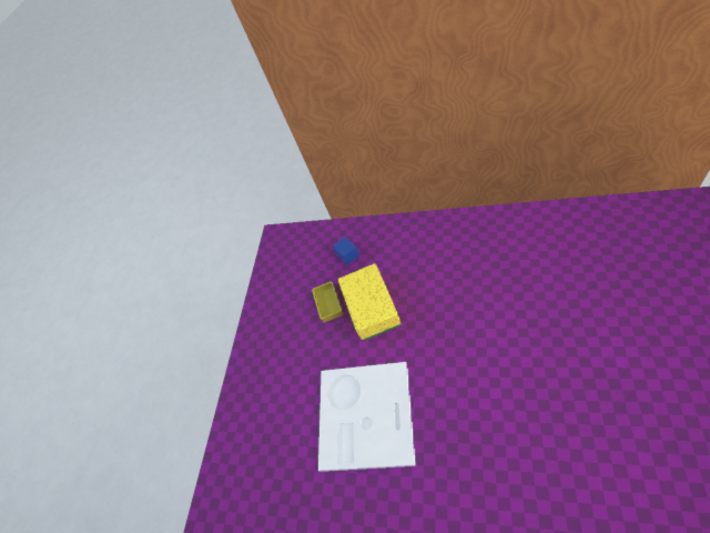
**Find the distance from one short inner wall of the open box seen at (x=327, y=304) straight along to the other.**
About 6.1cm.

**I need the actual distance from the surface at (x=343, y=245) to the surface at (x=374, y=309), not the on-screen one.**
About 15.5cm.

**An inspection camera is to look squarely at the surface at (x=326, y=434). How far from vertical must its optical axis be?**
About 0°.

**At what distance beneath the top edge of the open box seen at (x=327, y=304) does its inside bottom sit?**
About 1.1cm.

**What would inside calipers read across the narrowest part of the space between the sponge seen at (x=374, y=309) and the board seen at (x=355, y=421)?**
About 4.5cm.

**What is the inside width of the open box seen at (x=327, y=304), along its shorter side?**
About 3.4cm.

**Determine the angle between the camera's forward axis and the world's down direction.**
About 36°.

